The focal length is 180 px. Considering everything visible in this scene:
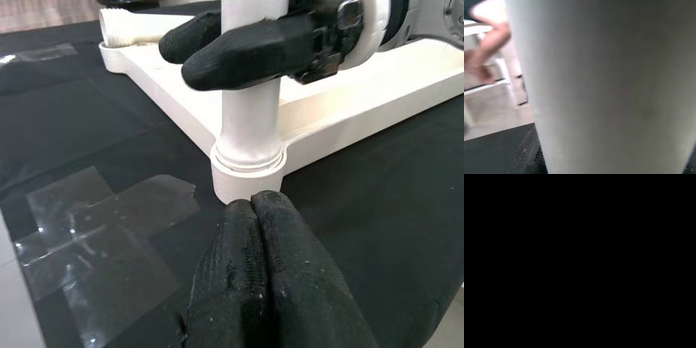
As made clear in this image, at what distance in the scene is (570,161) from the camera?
6.4 centimetres

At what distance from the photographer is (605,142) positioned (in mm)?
56

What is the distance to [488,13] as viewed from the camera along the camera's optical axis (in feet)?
2.777

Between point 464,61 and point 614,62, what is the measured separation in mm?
1066

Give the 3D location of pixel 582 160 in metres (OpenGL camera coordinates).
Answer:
(0.001, -0.026, -0.062)

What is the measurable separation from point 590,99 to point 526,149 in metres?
0.035

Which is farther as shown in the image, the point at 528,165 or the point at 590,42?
the point at 528,165

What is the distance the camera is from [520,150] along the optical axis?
6.8 centimetres

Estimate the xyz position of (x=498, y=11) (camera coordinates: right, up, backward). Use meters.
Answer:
(-0.400, 0.373, -0.853)

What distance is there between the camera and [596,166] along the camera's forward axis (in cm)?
6.3

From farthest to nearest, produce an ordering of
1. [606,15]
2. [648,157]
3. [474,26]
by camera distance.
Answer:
[474,26], [648,157], [606,15]

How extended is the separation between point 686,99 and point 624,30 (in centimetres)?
2.6

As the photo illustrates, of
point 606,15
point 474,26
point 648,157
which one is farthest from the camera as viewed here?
point 474,26

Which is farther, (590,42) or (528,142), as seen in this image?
(528,142)

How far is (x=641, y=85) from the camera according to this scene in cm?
4.5

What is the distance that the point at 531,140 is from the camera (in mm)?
70

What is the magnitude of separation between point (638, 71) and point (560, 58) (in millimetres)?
20

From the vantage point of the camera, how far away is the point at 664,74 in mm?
43

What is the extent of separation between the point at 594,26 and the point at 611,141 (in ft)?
0.116

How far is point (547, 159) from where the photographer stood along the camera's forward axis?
68 millimetres

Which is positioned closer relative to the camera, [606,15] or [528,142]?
[606,15]

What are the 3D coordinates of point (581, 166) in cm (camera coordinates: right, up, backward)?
(0.1, -2.8, -6.4)
